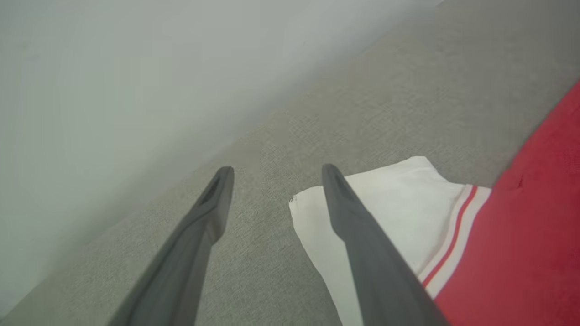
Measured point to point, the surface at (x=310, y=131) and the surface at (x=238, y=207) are 12cm apart.
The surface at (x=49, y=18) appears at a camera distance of 21cm.
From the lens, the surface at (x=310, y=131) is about 28cm away.
